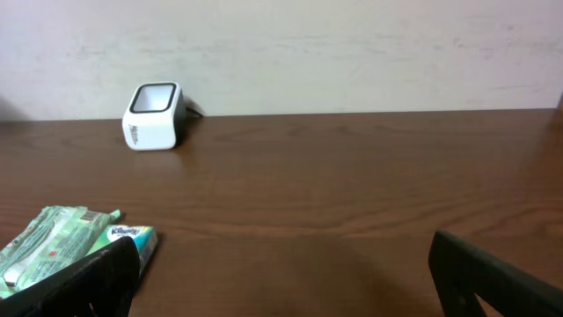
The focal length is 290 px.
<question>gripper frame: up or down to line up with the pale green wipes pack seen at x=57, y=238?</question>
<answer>down</answer>
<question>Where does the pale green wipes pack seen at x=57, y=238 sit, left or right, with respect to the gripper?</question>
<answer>left</answer>
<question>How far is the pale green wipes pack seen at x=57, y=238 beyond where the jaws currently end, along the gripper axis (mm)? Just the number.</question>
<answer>152</answer>
